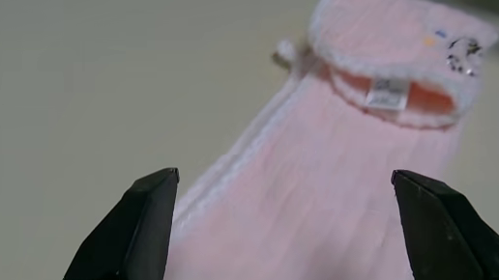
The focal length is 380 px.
[request] Before the grasp: does the small white label at pixel [388, 95] fit within a 6 centimetres grip aperture?
[reply] yep
